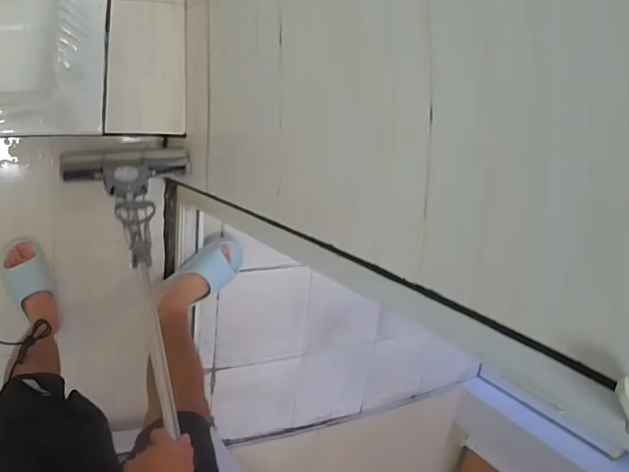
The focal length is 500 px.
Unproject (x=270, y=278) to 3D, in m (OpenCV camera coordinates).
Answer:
(-0.123, 0.121, 1.427)

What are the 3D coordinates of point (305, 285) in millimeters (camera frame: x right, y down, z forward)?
(-27, 144, 1493)

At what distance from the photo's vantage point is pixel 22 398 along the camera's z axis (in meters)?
0.582

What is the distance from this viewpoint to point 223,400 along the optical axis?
1402mm

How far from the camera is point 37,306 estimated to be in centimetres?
102.6

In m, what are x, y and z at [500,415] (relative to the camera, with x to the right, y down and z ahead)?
(0.788, 0.679, 1.824)

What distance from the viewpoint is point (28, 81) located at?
0.862 metres

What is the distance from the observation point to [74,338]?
1.278 m

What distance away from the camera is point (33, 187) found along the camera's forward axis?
100.7cm

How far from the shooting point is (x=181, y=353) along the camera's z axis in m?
0.897

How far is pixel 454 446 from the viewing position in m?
1.983

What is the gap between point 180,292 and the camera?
1.065 meters
